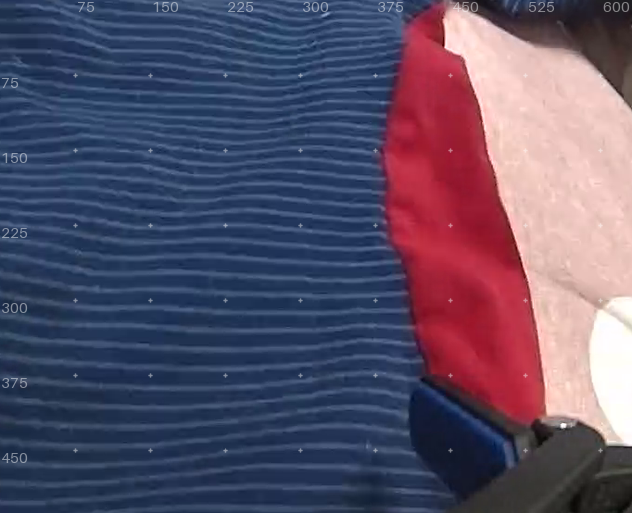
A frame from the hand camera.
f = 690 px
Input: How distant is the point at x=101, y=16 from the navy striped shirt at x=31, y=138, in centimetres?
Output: 5.9 centimeters
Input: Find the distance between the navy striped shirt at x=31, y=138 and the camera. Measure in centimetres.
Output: 19.9 centimeters
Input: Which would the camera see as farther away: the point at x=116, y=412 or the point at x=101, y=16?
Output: The point at x=101, y=16
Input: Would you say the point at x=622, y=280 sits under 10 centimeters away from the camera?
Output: Nope
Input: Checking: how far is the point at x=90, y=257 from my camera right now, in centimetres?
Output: 18.6 centimeters
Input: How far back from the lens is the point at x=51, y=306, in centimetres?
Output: 17.4 centimeters
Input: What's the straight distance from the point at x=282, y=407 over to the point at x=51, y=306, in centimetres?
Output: 6.9 centimeters
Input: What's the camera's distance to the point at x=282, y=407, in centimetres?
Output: 18.7 centimeters
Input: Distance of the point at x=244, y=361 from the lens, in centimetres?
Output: 19.2 centimeters
